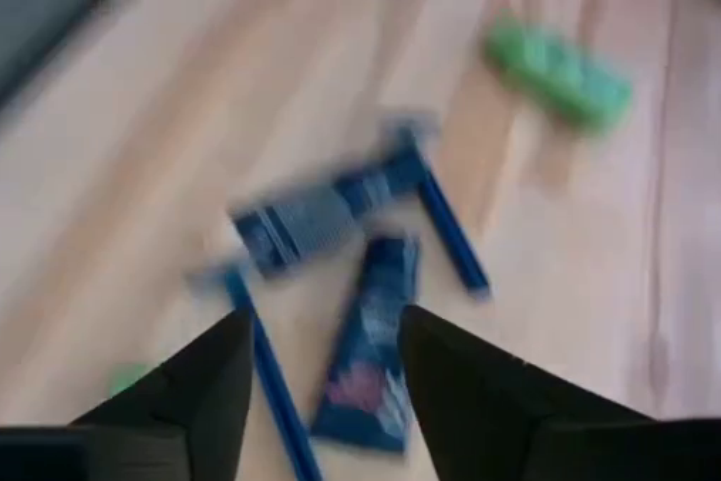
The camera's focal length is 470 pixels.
In the image, the sideways direction away from the razor at (273, 406) for the gripper is right.
best vertical move in the frame to get away from the razor at (273, 406): up
The gripper lines up with the tube at (361, 357) by moving to the right.
